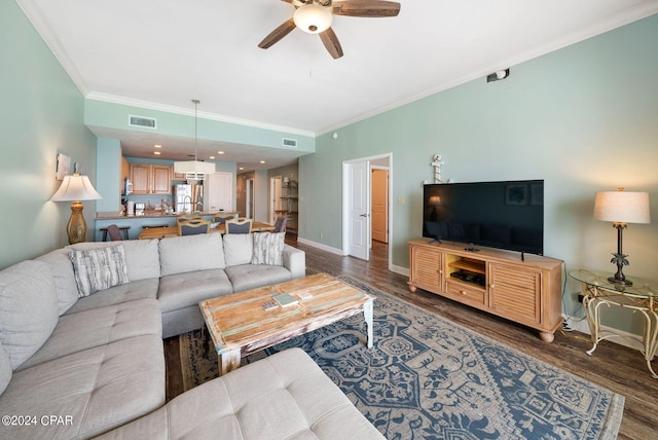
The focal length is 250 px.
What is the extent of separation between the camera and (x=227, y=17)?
2.20 m

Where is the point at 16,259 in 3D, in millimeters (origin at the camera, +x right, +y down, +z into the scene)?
(-2466, 313, 1981)

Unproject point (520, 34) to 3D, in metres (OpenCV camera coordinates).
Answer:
(1.86, -1.80, 2.43)

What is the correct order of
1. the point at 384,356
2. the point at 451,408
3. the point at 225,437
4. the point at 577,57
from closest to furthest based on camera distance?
1. the point at 225,437
2. the point at 451,408
3. the point at 384,356
4. the point at 577,57

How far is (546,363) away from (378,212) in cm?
541

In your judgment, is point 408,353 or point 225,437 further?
point 408,353

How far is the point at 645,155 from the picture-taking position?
7.02 ft

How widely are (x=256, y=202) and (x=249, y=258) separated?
712cm

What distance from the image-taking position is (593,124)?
236 centimetres

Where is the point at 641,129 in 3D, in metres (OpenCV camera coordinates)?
(2.68, -0.78, 2.15)

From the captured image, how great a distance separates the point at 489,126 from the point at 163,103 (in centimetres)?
492

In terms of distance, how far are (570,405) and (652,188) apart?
1.95m

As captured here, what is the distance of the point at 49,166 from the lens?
250 cm

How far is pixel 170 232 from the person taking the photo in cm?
397

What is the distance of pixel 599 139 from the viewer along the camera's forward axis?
7.65 ft

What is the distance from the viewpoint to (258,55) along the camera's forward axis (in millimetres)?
2754

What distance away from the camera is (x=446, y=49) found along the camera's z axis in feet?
8.73

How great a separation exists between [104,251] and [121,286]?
1.18 feet

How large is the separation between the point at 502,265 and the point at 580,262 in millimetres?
701

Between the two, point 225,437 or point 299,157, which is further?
point 299,157

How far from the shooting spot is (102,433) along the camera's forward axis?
96cm

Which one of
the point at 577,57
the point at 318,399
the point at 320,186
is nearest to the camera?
the point at 318,399
